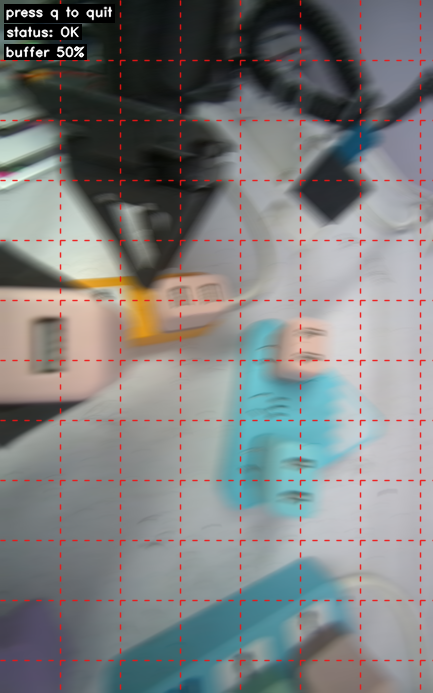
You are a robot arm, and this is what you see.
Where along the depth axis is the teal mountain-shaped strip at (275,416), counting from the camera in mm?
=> 197
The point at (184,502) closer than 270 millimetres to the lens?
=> Yes
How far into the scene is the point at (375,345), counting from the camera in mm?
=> 301
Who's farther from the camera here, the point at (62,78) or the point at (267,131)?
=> point at (62,78)
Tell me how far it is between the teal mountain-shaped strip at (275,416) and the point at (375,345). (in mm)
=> 181
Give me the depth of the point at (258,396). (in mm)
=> 199
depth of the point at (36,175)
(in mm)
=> 210
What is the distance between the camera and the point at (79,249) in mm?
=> 207
